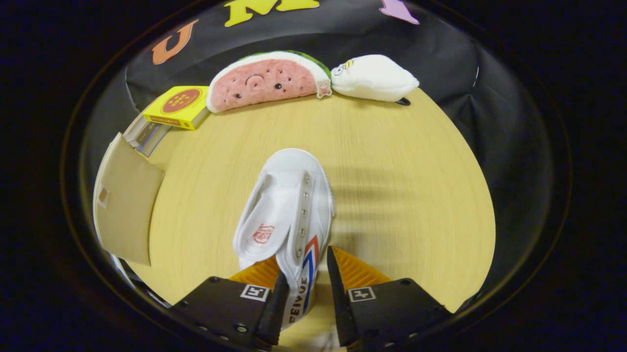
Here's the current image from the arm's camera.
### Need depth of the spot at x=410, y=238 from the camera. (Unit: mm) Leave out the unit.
164

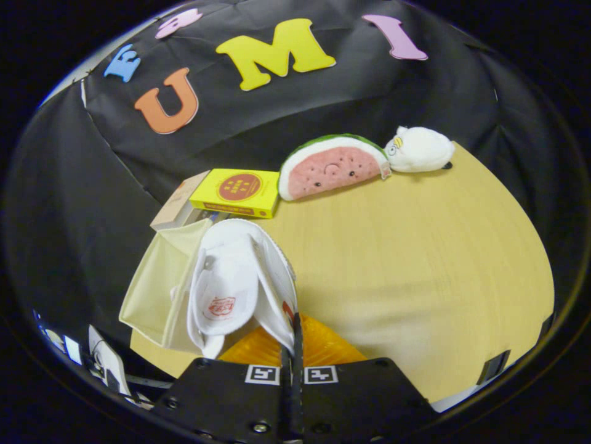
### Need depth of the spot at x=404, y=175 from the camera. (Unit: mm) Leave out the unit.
485

